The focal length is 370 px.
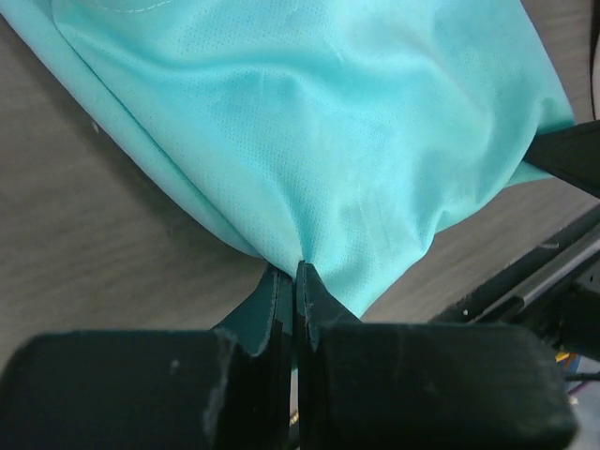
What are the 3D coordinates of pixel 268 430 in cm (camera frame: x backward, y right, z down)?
(-6.8, -0.6, 3.8)

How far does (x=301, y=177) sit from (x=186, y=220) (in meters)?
0.054

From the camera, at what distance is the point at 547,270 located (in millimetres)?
356

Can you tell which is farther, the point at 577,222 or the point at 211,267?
the point at 577,222

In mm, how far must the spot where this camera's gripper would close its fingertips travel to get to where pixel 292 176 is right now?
39

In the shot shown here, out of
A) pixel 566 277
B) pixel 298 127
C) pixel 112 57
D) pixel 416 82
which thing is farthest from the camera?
pixel 566 277

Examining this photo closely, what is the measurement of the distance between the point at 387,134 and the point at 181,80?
0.330 ft

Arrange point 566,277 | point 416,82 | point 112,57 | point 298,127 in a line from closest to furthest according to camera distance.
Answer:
point 112,57 → point 298,127 → point 416,82 → point 566,277

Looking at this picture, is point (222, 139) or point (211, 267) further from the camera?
point (211, 267)

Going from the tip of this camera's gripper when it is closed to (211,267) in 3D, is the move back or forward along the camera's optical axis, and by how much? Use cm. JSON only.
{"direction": "forward", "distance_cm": 2.1}

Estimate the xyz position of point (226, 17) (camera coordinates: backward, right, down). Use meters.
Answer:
(-0.137, -0.028, -0.079)

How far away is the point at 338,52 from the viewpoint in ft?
0.529

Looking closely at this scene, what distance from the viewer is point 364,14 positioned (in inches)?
6.59

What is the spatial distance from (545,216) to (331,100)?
26.8 cm

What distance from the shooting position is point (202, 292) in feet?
0.559

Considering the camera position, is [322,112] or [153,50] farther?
[322,112]

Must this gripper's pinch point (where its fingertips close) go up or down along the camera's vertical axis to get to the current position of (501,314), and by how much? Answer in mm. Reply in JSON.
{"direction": "down", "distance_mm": 57}

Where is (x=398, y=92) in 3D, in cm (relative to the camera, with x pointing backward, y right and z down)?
(-18.3, 4.9, -6.7)

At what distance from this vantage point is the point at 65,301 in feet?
0.463

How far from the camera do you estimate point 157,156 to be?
137 mm

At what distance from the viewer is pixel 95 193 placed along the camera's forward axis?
0.141 m

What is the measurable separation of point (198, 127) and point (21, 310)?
0.094 m

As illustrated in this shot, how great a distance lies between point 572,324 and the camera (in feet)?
1.103

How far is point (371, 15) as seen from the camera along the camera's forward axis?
170 mm

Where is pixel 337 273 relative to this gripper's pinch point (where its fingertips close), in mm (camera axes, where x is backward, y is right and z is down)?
(-15, 20, 2)

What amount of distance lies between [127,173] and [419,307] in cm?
20.2

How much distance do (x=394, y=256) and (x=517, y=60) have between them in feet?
0.427
